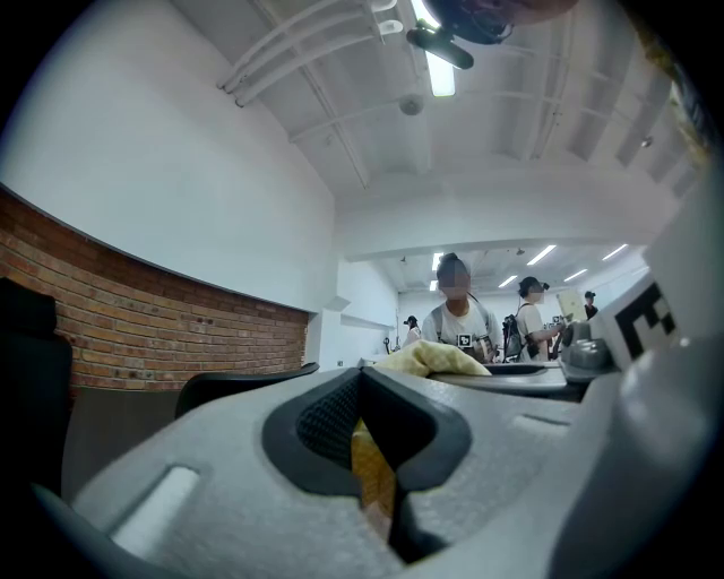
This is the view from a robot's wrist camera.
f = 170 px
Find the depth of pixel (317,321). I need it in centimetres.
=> About 186.5 cm.
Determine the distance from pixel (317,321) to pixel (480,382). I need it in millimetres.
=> About 1902 mm.
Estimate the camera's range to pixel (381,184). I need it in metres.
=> About 2.110 m.
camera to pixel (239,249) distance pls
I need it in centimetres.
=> About 100.7 cm.
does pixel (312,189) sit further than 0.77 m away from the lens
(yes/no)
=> Yes.
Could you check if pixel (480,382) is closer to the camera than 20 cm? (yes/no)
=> Yes.
